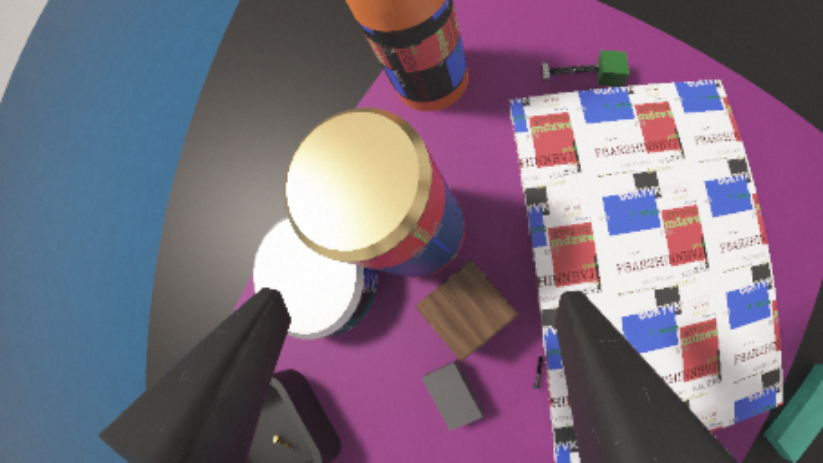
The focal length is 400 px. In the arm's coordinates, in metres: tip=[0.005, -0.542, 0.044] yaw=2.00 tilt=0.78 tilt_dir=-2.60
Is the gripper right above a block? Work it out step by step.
Block: at (453, 395)
Where the gripper would land, going straight down: (458, 305)
Offset right in the image ≈ -0.007 m
Offset up in the image ≈ -0.058 m
Image right, in the arm's axes = (cos(yaw), sin(yaw)) = (cos(2.00), sin(2.00)) = (-0.416, 0.909)
Image up, in the arm's axes = (-sin(yaw), cos(yaw)) = (-0.909, -0.416)
Move = offset right × image right + offset up × image up = -0.007 × (-0.416, 0.909) + (-0.058) × (-0.909, -0.416) = (0.056, 0.018) m
Goal = tip + move = (0.005, -0.542) + (0.056, 0.018) = (0.061, -0.524) m
Distance to move = √(0.056² + 0.018²) = 0.059 m
Lined up (within 0.02 m)? 0.059 ≥ 0.02, so no
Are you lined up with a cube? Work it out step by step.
Cube: at (467, 310)
Where the gripper would land, going straight down: (458, 305)
Offset right in the image ≈ 0.005 m
Offset up in the image ≈ -0.002 m
Image right, in the arm's axes = (cos(yaw), sin(yaw)) = (cos(2.00), sin(2.00)) = (-0.416, 0.909)
Image up, in the arm's axes = (-sin(yaw), cos(yaw)) = (-0.909, -0.416)
Move = offset right × image right + offset up × image up = 0.005 × (-0.416, 0.909) + (-0.002) × (-0.909, -0.416) = (0.000, 0.005) m
Goal = tip + move = (0.005, -0.542) + (0.000, 0.005) = (0.005, -0.537) m
Distance to move = √(0.000² + 0.005²) = 0.005 m
Lined up (within 0.02 m)? 0.005 < 0.02, so yes
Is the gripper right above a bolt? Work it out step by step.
Bolt: at (565, 71)
Where the gripper would land, going straight down: (458, 305)
Offset right in the image ≈ 0.077 m
Offset up in the image ≈ 0.164 m
Image right, in the arm's axes = (cos(yaw), sin(yaw)) = (cos(2.00), sin(2.00)) = (-0.416, 0.909)
Image up, in the arm's axes = (-sin(yaw), cos(yaw)) = (-0.909, -0.416)
Move = offset right × image right + offset up × image up = 0.077 × (-0.416, 0.909) + 0.164 × (-0.909, -0.416) = (-0.181, 0.002) m
Goal = tip + move = (0.005, -0.542) + (-0.181, 0.002) = (-0.176, -0.540) m
Distance to move = √((-0.181)² + 0.002²) = 0.181 m
Lined up (within 0.02 m)? 0.181 ≥ 0.02, so no
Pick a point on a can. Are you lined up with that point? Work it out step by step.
Can: at (373, 196)
Where the gripper would land, going straight down: (458, 305)
Offset right in the image ≈ -0.021 m
Offset up in the image ≈ 0.043 m
Image right, in the arm's axes = (cos(yaw), sin(yaw)) = (cos(2.00), sin(2.00)) = (-0.416, 0.909)
Image up, in the arm's axes = (-sin(yaw), cos(yaw)) = (-0.909, -0.416)
Move = offset right × image right + offset up × image up = -0.021 × (-0.416, 0.909) + 0.043 × (-0.909, -0.416) = (-0.030, -0.037) m
Goal = tip + move = (0.005, -0.542) + (-0.030, -0.037) = (-0.025, -0.579) m
Distance to move = √((-0.030)² + (-0.037)²) = 0.048 m
Lined up (within 0.02 m)? 0.048 ≥ 0.02, so no
